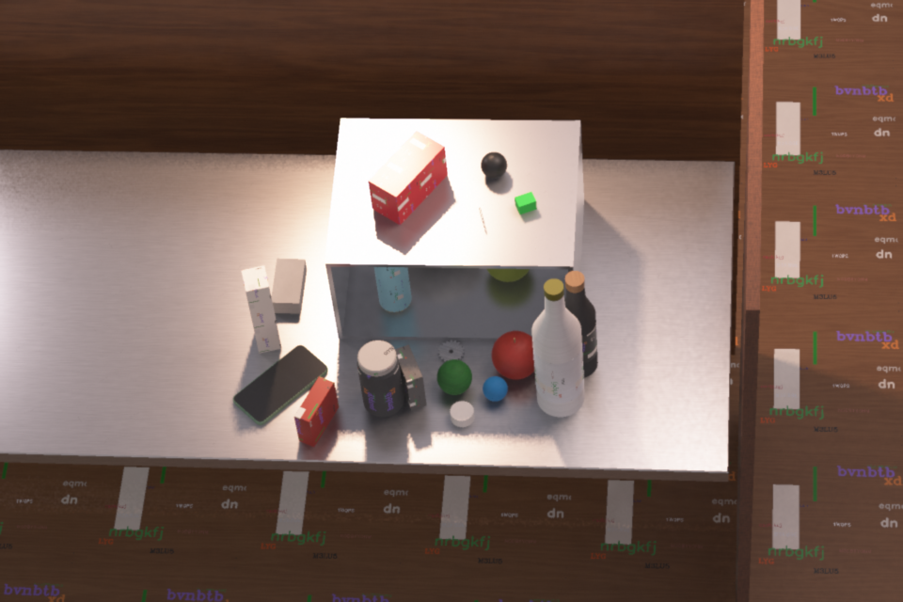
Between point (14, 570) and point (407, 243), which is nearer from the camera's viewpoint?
point (407, 243)

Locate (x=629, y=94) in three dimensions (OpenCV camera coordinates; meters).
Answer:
(0.307, -0.356, 4.836)

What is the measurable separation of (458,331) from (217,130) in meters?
0.714

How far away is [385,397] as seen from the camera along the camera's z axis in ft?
14.514

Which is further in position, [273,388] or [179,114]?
[179,114]

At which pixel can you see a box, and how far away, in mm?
(316, 411), 4404 mm

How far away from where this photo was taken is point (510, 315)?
456.4 centimetres

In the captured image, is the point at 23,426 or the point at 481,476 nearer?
the point at 23,426

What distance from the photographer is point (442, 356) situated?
4.527m

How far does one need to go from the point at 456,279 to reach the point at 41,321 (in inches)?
27.07

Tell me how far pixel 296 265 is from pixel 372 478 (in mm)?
830

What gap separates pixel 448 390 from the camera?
4461 millimetres

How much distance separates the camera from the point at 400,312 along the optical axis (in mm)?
4582

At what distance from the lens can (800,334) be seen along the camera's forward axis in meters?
5.473

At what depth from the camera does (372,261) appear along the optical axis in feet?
14.426

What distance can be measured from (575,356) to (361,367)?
0.334 meters

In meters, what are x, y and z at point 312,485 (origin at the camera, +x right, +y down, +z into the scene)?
(-0.264, 0.352, 5.346)

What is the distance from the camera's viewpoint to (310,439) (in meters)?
4.435
